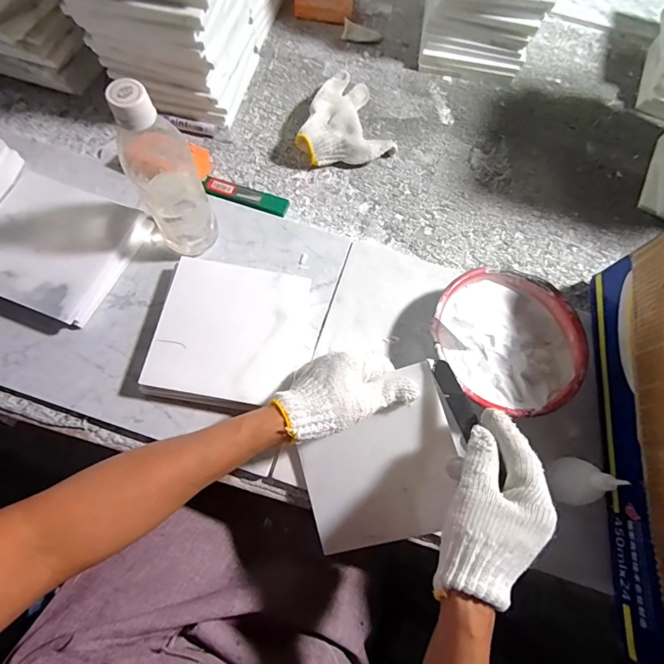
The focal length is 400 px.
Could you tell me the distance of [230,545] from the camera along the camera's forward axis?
1.576 feet

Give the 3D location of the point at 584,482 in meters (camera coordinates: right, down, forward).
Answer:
(0.241, 0.144, 0.382)

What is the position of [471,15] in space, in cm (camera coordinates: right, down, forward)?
(19.6, -44.6, 56.4)

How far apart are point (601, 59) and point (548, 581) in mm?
1217

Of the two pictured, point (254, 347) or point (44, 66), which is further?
point (44, 66)

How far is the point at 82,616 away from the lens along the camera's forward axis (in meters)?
0.396

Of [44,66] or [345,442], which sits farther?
[44,66]

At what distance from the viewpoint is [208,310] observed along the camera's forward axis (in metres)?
0.441

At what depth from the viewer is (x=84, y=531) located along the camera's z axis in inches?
11.05

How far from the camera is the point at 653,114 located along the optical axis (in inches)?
24.52

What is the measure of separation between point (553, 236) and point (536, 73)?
1.011 ft

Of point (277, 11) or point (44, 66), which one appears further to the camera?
point (277, 11)

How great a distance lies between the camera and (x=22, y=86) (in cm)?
58.6

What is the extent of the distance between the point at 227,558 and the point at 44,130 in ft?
2.030

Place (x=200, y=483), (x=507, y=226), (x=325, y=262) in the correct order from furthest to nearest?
(x=507, y=226)
(x=325, y=262)
(x=200, y=483)

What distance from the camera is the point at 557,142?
0.609 meters

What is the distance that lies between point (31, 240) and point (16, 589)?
0.363 metres

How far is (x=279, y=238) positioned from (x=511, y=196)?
339 mm

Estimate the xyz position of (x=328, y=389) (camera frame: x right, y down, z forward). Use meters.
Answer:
(-0.003, 0.053, 0.364)

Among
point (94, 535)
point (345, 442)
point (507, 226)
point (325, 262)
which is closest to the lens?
point (94, 535)

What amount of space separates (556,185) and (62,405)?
698 mm

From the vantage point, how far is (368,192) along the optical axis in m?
0.557

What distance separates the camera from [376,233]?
536 mm
